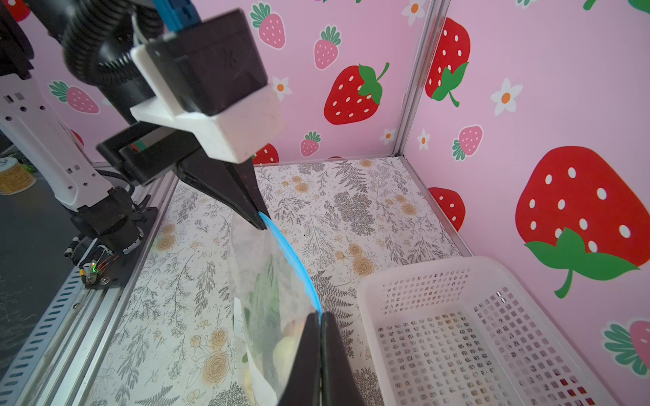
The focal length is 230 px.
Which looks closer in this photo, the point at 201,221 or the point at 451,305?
the point at 451,305

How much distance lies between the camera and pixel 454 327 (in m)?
0.41

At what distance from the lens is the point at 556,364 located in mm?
313

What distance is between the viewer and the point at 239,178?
0.553 ft

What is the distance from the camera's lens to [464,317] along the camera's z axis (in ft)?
1.40

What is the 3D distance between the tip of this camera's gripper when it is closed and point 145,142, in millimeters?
134

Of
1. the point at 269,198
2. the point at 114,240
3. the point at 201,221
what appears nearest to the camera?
the point at 114,240

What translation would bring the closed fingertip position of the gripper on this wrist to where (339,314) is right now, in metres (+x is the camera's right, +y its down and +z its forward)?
(0.034, 0.156, 0.334)

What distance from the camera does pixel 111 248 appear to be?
466 millimetres

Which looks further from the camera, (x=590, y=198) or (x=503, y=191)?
(x=503, y=191)

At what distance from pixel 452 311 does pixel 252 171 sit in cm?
45.5

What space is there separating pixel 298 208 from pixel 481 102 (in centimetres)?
48.5

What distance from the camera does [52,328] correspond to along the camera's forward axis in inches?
15.53

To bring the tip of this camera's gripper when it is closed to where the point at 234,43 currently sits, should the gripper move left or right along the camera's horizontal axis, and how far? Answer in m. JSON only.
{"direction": "left", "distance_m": 0.030}

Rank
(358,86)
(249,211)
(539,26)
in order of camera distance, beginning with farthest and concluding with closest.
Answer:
(358,86) → (539,26) → (249,211)

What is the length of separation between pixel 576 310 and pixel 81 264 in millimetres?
898

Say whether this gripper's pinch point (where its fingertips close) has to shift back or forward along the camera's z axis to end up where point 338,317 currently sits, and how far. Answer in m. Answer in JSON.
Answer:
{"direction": "forward", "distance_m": 0.330}

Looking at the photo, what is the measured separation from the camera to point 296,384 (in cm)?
6.0

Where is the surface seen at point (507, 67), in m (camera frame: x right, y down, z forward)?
(0.358, -0.234, 0.439)

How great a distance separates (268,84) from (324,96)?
64.4 cm

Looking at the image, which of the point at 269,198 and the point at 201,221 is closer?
the point at 201,221

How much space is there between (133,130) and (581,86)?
0.54 meters

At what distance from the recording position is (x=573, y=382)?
29.6cm

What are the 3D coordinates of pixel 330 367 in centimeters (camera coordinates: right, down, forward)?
(0.2, 4.6, 6.5)

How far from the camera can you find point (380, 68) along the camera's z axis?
661 mm

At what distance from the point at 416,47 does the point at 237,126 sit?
2.395 feet

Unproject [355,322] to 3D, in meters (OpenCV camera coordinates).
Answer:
(0.063, 0.217, 0.419)
